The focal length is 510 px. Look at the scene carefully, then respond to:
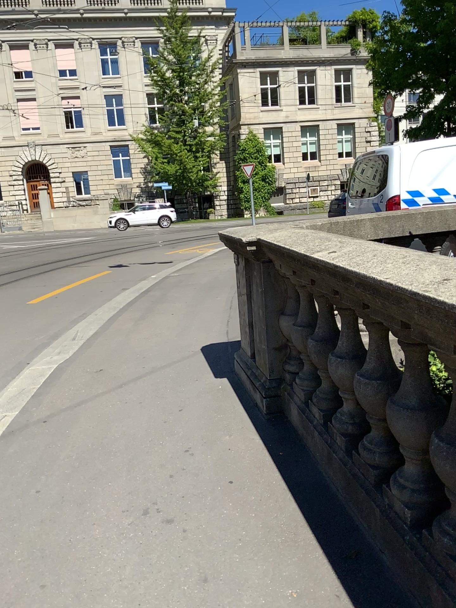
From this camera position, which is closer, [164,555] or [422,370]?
[422,370]

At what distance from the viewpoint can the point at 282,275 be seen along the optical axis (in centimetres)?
254

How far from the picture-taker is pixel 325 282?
210 centimetres

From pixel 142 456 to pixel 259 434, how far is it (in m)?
0.64

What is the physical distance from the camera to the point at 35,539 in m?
2.10

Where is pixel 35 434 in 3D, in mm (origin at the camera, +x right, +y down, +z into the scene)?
(-1155, 791, 3023)

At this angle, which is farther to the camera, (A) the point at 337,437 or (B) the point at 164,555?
(A) the point at 337,437

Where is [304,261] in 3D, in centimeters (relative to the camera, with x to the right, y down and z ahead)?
(32, -18, 218)

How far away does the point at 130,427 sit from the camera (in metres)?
2.99

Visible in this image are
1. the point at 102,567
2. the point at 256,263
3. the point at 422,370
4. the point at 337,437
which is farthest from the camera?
the point at 256,263

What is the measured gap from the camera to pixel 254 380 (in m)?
3.17

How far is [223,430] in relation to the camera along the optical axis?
114 inches

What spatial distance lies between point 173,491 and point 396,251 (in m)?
1.47

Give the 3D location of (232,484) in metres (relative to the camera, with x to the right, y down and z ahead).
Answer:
(0.02, 0.85, 2.35)

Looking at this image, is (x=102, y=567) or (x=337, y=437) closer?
(x=102, y=567)

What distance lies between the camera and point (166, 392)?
137 inches

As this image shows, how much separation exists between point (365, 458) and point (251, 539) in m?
0.55

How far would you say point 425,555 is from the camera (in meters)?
1.55

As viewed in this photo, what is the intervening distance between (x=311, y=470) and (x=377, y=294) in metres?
1.16

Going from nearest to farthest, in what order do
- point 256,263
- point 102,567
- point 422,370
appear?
point 422,370 → point 102,567 → point 256,263

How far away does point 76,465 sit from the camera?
263cm

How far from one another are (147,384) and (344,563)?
209 cm

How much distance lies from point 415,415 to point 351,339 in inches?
21.8
